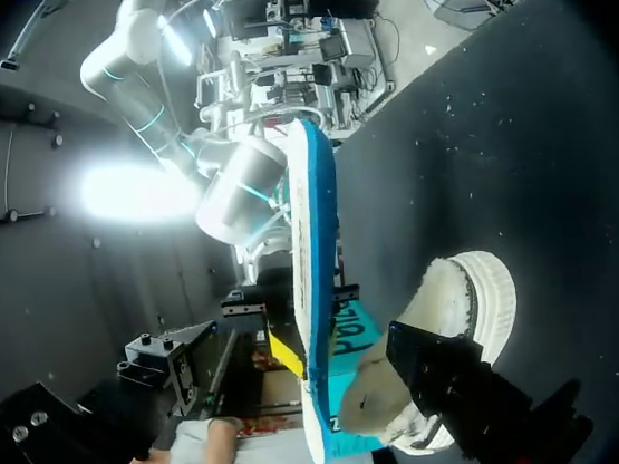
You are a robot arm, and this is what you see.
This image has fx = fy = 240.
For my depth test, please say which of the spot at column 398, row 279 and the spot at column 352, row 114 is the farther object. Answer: The spot at column 352, row 114.
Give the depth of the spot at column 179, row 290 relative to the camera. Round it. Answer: 3.7 metres.
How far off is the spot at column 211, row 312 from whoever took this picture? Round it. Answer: 4.8 metres.
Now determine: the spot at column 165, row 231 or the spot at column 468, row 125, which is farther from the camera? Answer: The spot at column 165, row 231.
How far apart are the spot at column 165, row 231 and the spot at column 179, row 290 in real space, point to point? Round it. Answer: 1.1 metres.
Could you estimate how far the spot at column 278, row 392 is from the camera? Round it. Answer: 3.3 metres.
